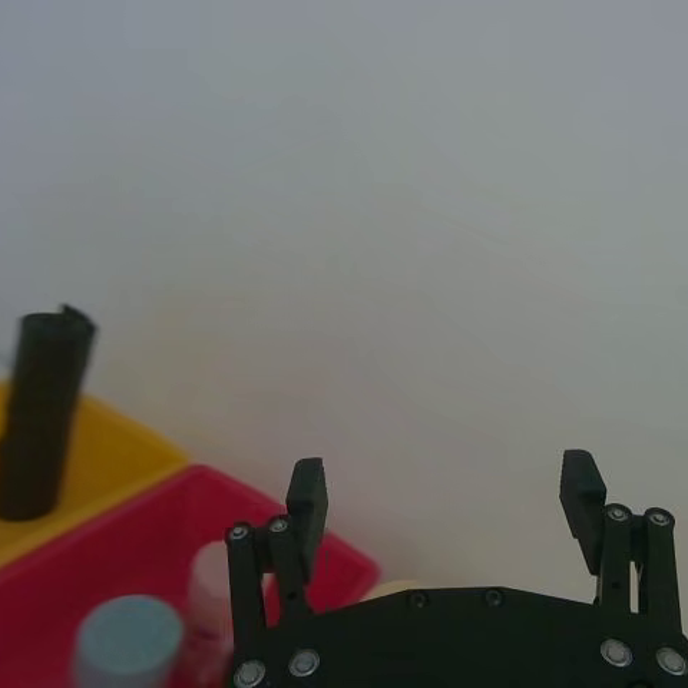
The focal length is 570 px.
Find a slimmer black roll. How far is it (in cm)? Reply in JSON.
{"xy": [55, 340], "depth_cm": 38.6}
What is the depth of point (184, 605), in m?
0.415
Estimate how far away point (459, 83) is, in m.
0.438
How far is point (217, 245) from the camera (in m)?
0.516
